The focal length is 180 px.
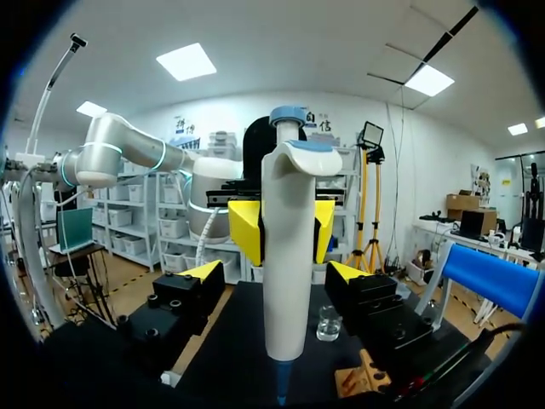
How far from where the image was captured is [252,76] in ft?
6.350

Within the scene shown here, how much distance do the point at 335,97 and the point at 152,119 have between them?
3133 millimetres

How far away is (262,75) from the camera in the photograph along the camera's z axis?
1.931 m

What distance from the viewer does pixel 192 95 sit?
2262 millimetres

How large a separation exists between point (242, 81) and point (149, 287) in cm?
288.4

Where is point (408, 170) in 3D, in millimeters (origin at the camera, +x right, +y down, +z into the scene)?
(2028, -441, 2198)

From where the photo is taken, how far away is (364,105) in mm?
2205

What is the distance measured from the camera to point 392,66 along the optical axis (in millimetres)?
1321

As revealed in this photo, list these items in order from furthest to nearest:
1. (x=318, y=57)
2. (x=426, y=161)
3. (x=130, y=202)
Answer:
(x=426, y=161)
(x=130, y=202)
(x=318, y=57)

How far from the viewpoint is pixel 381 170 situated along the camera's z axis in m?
2.214

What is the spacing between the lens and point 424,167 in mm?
2167

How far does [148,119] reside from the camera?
8.046 ft

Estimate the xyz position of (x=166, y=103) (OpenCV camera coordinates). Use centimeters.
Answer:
(-190.1, -166.0, 235.9)

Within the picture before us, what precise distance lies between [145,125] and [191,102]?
1059mm

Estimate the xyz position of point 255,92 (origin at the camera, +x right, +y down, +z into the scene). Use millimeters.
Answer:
(-302, -1578, 2309)

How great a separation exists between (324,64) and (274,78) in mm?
704

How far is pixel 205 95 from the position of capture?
2.334 metres

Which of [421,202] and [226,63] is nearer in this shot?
[226,63]

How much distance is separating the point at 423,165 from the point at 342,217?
1726 millimetres

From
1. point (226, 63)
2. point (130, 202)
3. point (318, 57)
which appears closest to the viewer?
point (318, 57)

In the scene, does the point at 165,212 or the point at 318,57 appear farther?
the point at 165,212

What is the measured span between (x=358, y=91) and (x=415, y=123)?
47.02 inches

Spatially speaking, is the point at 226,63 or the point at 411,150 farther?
the point at 411,150
